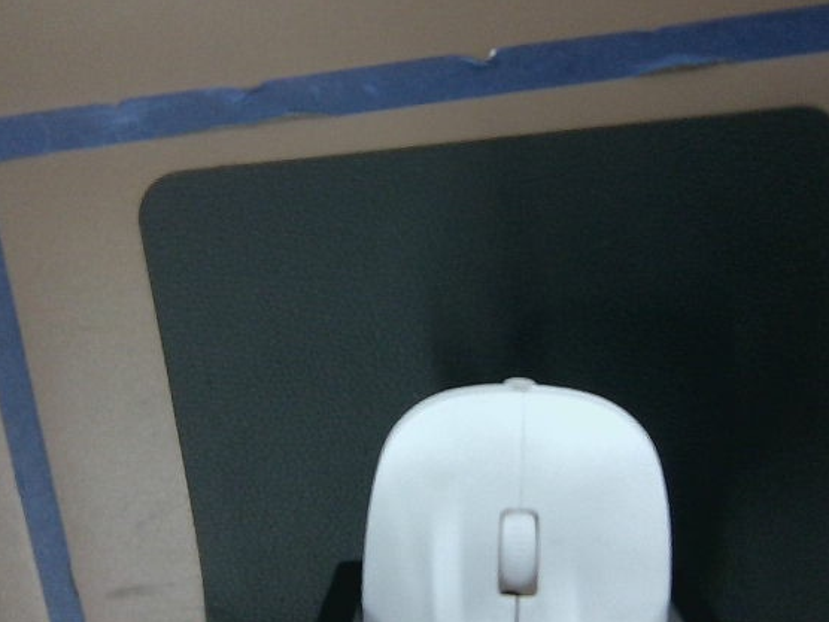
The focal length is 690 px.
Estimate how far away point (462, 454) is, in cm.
13.0
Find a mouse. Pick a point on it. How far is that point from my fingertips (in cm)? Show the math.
Where the fingertips would meet: at (502, 592), depth: about 16.0 cm
Mouse: at (516, 555), depth: about 13.0 cm
Ahead = object depth - fingertip depth = 13.0 - 16.0 = -3.0 cm
Right of the fingertips: about 0.0 cm
Down from the fingertips: about -1.8 cm
Distance = sqrt(ahead^2 + right^2 + down^2) = sqrt((-3.0)^2 + 0.0^2 + (-1.8)^2) = 3.5 cm
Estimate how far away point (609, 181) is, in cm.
15.2
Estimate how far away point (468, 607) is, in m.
0.131
